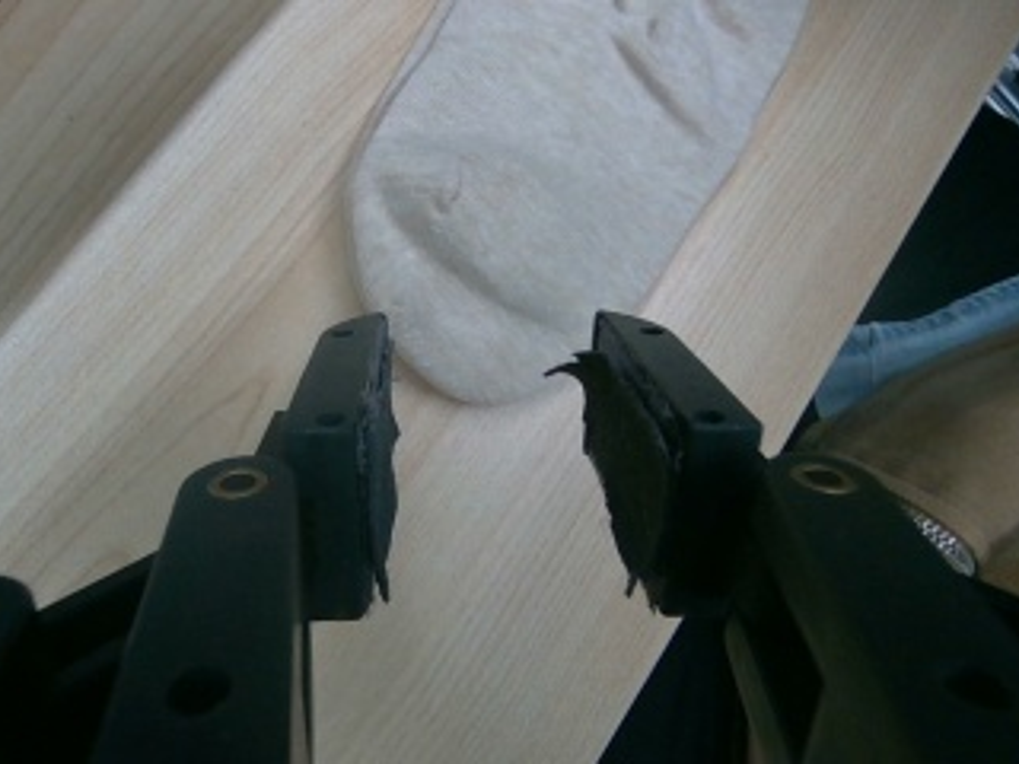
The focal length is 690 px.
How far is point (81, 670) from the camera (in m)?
0.066
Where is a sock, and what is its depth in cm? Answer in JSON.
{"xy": [552, 148], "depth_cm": 18.1}
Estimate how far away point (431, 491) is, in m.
0.169
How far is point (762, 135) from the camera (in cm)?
19.8
